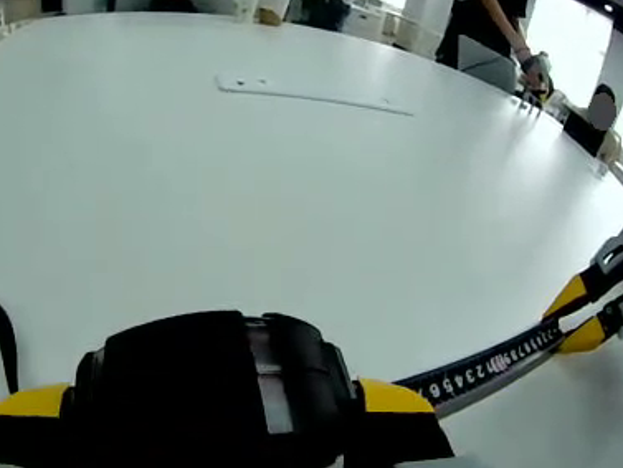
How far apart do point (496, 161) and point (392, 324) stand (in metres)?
0.421

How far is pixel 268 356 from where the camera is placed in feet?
0.256

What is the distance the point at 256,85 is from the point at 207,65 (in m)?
0.097

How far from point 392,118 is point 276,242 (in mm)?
331

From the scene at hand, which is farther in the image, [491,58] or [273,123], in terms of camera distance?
[491,58]

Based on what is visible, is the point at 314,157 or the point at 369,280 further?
the point at 314,157

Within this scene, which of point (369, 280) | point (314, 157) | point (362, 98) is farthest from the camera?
point (362, 98)

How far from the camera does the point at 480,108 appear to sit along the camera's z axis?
0.759 meters

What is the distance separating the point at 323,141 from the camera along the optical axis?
351mm

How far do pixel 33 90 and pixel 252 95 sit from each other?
27.7 cm

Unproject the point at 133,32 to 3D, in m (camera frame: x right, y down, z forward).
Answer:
(-0.330, -0.408, 0.543)

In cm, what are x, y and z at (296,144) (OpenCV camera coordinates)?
(-1.3, -8.6, 33.1)

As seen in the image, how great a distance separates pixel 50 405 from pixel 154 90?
37.4 cm

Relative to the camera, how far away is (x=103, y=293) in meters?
0.160

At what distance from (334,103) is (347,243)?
0.272m

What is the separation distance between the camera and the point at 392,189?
1.052 ft

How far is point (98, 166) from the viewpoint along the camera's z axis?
230 mm

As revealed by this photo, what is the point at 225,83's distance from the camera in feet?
1.332

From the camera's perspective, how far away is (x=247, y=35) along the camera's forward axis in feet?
2.158

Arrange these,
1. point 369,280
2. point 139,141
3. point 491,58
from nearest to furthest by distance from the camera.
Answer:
point 369,280, point 139,141, point 491,58

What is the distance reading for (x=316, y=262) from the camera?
22.5 cm

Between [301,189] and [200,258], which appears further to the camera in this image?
[301,189]

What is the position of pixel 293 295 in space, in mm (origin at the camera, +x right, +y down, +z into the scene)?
(-10, 35, 200)
